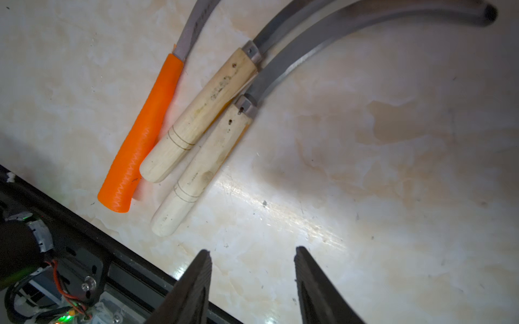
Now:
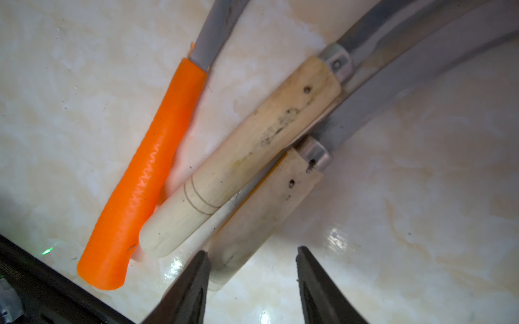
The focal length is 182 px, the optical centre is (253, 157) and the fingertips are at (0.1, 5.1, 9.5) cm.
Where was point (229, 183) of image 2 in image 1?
[194, 124]
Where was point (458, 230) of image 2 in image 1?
[340, 155]
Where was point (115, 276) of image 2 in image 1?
[124, 201]
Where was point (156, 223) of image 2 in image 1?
[150, 155]
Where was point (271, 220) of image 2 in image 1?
[220, 146]
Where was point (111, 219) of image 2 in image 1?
[123, 158]
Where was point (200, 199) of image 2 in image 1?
[176, 136]
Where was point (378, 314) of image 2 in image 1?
[300, 223]
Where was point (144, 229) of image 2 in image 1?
[143, 162]
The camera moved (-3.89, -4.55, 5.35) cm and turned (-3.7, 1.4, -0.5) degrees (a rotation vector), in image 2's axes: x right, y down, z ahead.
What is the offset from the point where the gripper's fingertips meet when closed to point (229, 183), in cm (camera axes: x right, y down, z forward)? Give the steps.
Match in image 1: (194, 124)
Lens distortion: small, but non-square pixels can throw off triangulation
Estimated depth ≈ 9.0 cm
Right of the camera = (x - centre x) * depth / focal length = (229 - 253) * 9.0 / 182 = -1.2 cm
Down from the camera = (y - centre y) * depth / focal length = (183 - 157) * 9.0 / 182 = 1.3 cm
From the fingertips = (right, down, depth) - fingertips = (-1.2, 1.3, 9.0) - (0.1, 5.1, 9.5) = (-1.3, -3.8, -0.5) cm
If I closed now, would that point be between the fingertips? no
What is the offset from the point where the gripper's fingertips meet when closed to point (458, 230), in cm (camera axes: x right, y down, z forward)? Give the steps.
Match in image 1: (340, 155)
Lens distortion: small
Corrected for the turn = (340, 155) rotated by (3.7, -1.4, 0.5) degrees = (335, 144)
Shift in x = 335 - 458 = -123 px
Pixels from centre = 335 - 253 = 82 px
Depth = (focal length * move right - pixels from centre * move ahead) / shift = (182 * (-3.89) - 82 * 5.35) / (-123) = (-707.98 - 438.7) / (-123) = -1146.68 / (-123) = 9.3 cm
Right of the camera ≈ 10.5 cm
Down from the camera ≈ 3.5 cm
From the fingertips = (right, down, depth) - fingertips = (10.5, 3.5, 9.3) - (0.1, 5.1, 9.5) = (10.4, -1.6, -0.2) cm
If I closed now, would that point be between the fingertips? no
